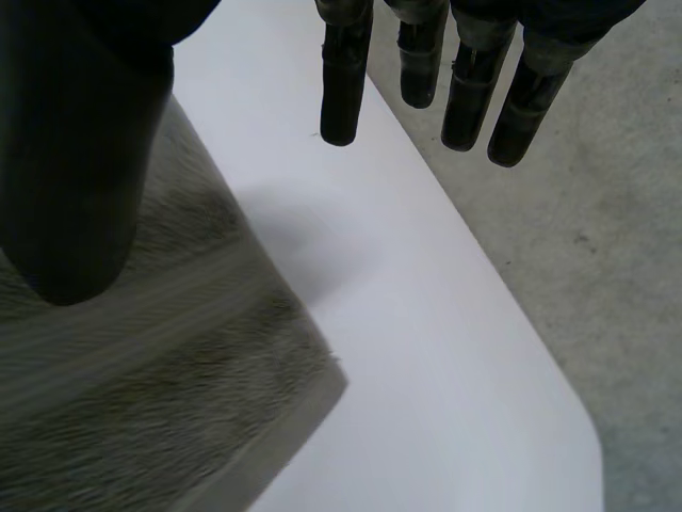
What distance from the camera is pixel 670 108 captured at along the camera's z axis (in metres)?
0.42

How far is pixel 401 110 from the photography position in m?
0.56

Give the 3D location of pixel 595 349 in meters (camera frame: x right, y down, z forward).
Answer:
(0.323, 0.121, 0.522)

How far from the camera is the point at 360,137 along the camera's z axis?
471 mm

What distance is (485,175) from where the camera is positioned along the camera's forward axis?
0.53 m

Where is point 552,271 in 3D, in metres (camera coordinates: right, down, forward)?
(0.268, 0.024, 0.521)

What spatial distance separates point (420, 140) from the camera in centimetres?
55.5

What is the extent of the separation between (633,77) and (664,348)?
30.6 centimetres

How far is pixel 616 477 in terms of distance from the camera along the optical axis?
55.3cm

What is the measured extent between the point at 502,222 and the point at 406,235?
164mm

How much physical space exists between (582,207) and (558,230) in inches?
1.46

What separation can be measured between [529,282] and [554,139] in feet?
0.59

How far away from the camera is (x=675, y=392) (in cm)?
49.1

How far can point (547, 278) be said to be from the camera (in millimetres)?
527

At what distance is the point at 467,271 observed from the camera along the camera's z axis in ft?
1.64

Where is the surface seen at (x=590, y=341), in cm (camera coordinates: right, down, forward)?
(31.8, 11.2, 52.2)

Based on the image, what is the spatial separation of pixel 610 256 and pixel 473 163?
0.630 feet

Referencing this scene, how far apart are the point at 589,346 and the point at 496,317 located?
0.450ft
